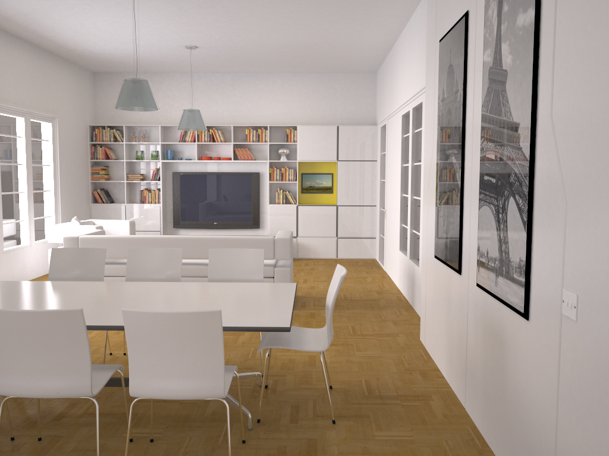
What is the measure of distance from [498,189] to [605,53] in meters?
1.09

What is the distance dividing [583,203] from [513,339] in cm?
97

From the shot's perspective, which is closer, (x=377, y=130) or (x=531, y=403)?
(x=531, y=403)

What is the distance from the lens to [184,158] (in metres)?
10.1

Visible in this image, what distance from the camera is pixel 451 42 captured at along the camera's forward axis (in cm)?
388

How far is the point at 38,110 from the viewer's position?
26.2ft

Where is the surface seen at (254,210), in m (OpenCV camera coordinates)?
(-0.96, -0.12, 10.04)

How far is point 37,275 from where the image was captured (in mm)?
7989

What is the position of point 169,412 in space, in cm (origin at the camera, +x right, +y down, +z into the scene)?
(-88, 129, 346)

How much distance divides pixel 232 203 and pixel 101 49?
3478mm

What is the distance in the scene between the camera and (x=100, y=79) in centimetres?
1006

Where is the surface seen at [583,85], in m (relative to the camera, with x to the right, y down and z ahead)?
(1.06, -0.50, 2.01)

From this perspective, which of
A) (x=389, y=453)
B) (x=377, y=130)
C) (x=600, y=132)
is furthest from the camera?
(x=377, y=130)

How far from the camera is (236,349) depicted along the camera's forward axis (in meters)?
4.73

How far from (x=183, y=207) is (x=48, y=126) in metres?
2.74

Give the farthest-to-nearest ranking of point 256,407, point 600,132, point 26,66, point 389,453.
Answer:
point 26,66
point 256,407
point 389,453
point 600,132

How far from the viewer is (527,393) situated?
2.52m

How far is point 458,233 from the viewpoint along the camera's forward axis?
367cm

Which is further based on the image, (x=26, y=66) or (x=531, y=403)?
(x=26, y=66)

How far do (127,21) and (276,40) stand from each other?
205 centimetres

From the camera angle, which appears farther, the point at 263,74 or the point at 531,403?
the point at 263,74

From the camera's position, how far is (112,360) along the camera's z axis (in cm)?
444

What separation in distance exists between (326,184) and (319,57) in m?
2.42
